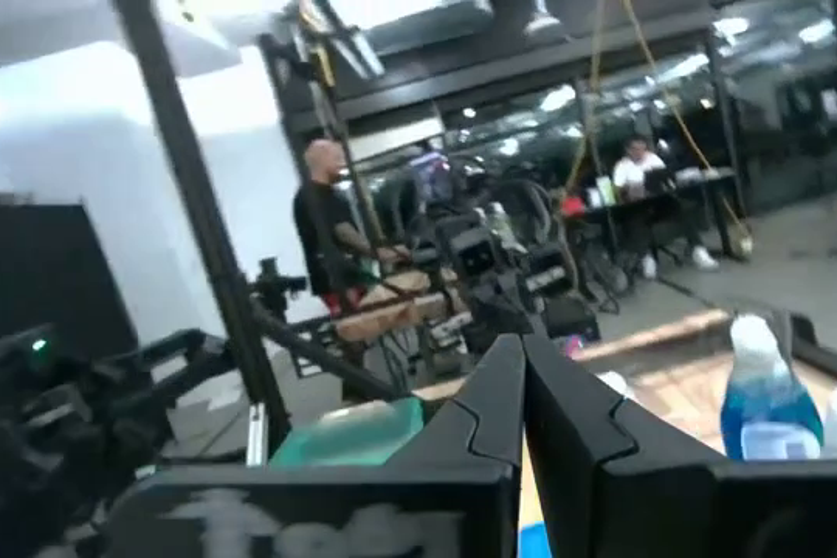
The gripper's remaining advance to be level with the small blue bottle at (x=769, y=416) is 23.0cm.
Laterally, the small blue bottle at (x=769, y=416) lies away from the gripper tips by 21.2cm to the right.
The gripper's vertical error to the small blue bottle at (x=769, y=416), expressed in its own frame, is 18.3cm down.
